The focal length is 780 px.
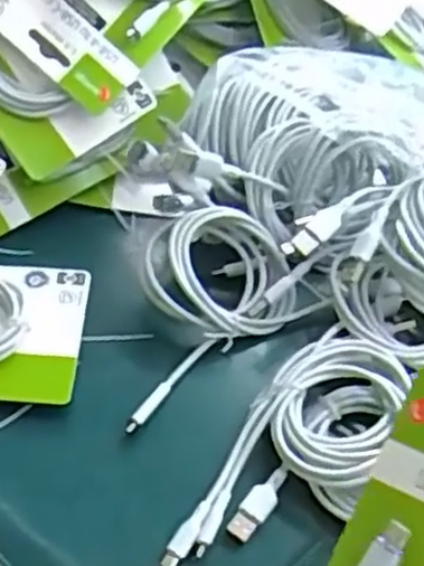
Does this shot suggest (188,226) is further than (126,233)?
No

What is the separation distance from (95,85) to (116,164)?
0.05m

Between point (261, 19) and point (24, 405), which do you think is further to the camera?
point (261, 19)

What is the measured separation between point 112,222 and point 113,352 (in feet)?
0.36

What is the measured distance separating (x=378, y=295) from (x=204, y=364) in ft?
0.38

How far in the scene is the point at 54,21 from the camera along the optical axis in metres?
0.51

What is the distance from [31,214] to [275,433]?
223 millimetres

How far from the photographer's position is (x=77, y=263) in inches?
19.38

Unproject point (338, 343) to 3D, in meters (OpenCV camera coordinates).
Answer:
(0.072, 0.036, 0.451)

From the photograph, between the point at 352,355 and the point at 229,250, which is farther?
the point at 229,250

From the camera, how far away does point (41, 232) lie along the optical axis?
0.51m

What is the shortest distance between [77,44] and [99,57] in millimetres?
15

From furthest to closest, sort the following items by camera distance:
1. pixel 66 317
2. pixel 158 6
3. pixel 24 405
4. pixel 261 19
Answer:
pixel 261 19 → pixel 158 6 → pixel 66 317 → pixel 24 405

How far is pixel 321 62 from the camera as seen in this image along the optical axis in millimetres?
515

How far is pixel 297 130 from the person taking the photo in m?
0.51

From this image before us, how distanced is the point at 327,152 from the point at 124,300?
0.15 meters

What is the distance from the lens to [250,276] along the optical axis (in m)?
0.50

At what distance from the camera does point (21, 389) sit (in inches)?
16.75

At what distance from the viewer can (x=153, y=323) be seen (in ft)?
1.55

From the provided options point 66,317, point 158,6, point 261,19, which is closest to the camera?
point 66,317

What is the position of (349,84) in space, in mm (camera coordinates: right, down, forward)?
(83, -118, 501)

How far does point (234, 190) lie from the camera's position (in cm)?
50.0

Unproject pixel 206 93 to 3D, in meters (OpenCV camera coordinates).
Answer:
(-0.004, -0.111, 0.488)
